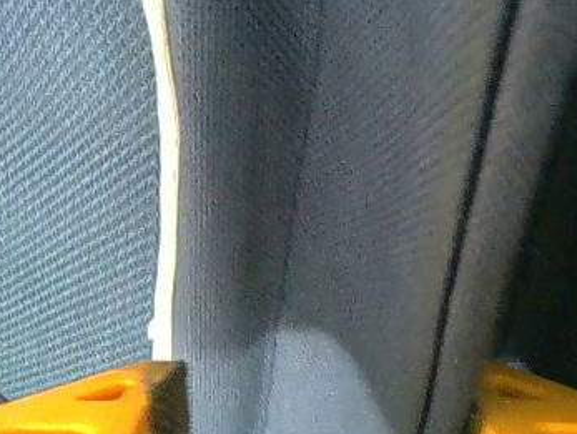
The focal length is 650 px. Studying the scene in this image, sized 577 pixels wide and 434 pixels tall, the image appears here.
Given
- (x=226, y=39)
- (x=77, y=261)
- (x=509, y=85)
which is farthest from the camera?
(x=77, y=261)

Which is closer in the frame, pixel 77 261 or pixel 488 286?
pixel 488 286

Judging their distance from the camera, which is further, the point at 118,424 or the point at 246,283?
the point at 246,283

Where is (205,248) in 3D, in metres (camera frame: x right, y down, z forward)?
(-0.013, 0.005, 0.101)

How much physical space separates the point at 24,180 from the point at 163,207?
34mm

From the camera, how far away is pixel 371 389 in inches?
3.56

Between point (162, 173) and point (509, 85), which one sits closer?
point (509, 85)

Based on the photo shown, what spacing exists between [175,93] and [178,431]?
0.045 metres

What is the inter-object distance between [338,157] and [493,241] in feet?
0.081

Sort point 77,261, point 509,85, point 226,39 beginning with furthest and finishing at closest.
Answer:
point 77,261 > point 226,39 > point 509,85

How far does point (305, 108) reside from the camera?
84 millimetres

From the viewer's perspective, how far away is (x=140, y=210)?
0.365ft

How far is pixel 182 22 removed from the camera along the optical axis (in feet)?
0.271

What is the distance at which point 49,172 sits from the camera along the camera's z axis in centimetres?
11.7

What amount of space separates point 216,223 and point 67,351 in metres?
0.056

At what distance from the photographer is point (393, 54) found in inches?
2.64

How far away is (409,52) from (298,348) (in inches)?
2.15

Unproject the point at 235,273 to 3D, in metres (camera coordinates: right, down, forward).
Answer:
(-0.008, 0.009, 0.103)

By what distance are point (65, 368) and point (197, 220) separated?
0.058m

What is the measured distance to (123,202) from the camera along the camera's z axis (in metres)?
0.112

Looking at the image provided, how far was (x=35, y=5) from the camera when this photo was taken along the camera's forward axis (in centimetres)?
10.3

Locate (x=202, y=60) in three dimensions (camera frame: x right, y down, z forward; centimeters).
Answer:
(-1.1, -2.1, 8.5)

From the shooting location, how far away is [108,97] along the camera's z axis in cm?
10.4
